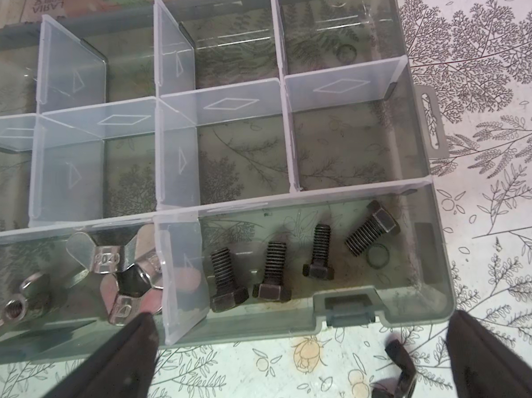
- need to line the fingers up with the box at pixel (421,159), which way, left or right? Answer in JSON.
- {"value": "right"}
